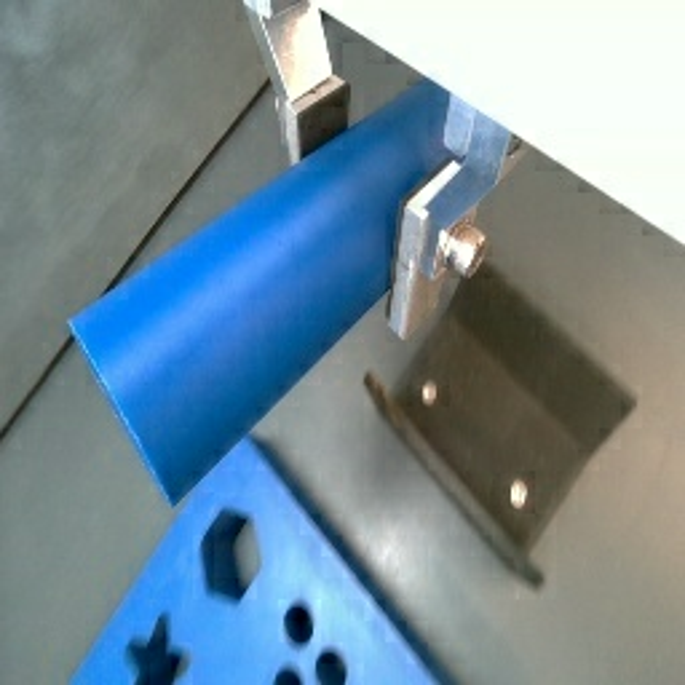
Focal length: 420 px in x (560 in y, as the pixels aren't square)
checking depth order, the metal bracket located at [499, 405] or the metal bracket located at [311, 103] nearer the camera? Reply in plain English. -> the metal bracket located at [311, 103]
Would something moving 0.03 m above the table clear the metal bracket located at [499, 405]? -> No
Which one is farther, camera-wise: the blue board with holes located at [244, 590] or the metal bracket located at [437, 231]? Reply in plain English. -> It's the blue board with holes.
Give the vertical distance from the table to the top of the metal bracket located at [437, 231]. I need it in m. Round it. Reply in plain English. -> Its top is 0.22 m up.
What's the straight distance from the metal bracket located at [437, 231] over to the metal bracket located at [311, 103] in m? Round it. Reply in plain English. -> That's roughly 0.06 m.
